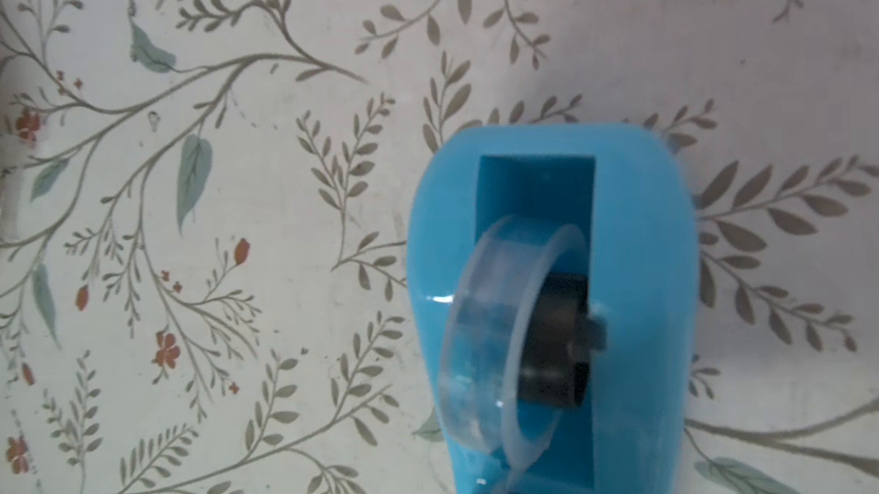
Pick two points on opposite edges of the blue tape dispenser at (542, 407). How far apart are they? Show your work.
Real size ~ 4.6 cm
Edge pixels: (436, 408), (683, 406)
Apparent size = sqrt((683 - 436)**2 + (408 - 406)**2) = 247 px
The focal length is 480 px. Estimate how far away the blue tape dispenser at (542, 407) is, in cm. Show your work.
Distance from the camera = focal length * real size / apparent size = 480 * 4.6 / 247 = 8.9 cm
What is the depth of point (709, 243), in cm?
11.5
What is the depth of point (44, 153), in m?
0.19
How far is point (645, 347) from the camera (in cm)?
8.3
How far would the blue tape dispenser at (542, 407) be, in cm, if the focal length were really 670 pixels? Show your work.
Distance from the camera = focal length * real size / apparent size = 670 * 4.6 / 247 = 12.5 cm
